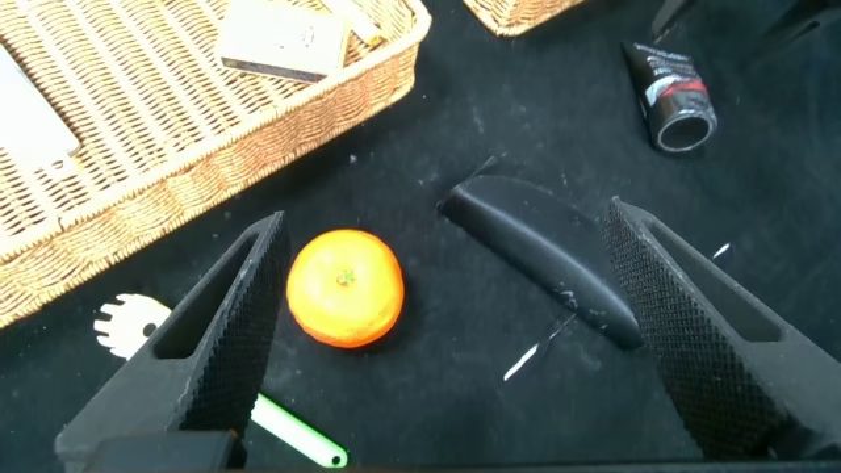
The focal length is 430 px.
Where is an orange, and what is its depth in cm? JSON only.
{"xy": [346, 276], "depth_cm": 25.3}
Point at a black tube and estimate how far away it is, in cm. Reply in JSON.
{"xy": [670, 86], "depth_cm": 36.9}
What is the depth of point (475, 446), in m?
0.278
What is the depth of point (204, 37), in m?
0.346
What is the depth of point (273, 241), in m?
0.107
